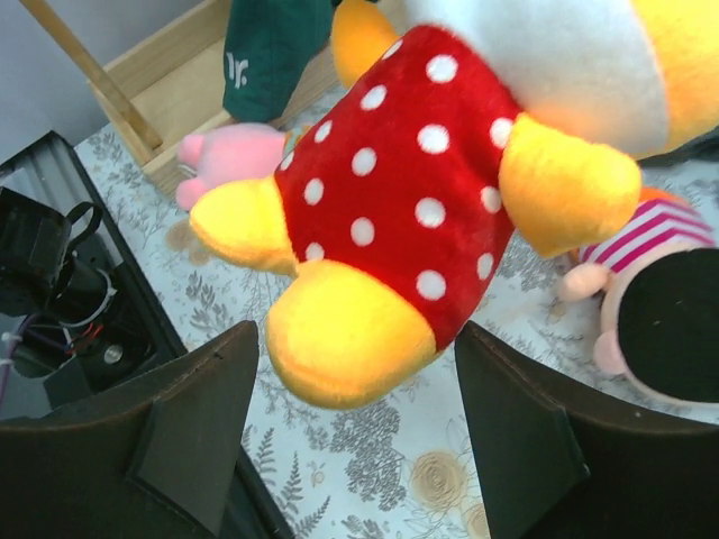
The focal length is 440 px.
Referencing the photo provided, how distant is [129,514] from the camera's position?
70mm

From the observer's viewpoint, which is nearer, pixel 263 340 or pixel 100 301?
pixel 263 340

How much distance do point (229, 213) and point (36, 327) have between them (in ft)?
1.492

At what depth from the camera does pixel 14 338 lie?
0.468m

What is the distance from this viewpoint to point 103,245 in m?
0.502

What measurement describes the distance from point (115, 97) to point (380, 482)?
1.581 feet

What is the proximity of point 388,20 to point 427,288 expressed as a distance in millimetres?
99

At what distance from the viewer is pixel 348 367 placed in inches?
4.27

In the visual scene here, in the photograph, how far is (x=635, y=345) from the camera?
0.269m

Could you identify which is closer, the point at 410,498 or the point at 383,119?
the point at 383,119

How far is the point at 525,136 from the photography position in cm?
11.3

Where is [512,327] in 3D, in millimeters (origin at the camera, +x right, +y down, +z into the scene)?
(125, 43, 360)

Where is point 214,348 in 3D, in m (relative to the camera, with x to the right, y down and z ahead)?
(-0.038, 0.019, 0.114)

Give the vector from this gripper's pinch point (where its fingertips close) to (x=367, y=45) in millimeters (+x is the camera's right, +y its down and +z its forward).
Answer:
(4, -101, 7)

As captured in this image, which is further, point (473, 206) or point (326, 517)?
point (326, 517)

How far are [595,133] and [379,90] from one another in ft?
0.192

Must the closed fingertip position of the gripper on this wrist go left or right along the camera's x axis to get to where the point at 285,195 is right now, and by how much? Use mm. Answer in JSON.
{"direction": "left", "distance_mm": 23}

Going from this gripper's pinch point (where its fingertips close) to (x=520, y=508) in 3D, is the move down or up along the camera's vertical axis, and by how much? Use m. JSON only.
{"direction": "down", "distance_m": 0.029}

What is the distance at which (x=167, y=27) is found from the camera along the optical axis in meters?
0.586

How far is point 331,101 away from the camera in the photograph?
524 millimetres

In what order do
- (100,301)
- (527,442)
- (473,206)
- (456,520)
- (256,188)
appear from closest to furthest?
(527,442) → (473,206) → (256,188) → (456,520) → (100,301)

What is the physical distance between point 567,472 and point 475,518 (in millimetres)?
277

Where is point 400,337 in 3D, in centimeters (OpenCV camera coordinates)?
(1.1, 1.6, 11.6)

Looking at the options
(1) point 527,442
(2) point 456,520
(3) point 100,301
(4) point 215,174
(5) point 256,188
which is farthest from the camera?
(3) point 100,301

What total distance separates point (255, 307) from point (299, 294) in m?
0.313

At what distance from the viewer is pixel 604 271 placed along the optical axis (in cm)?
31.0

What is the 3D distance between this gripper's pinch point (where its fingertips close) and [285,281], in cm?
28.6
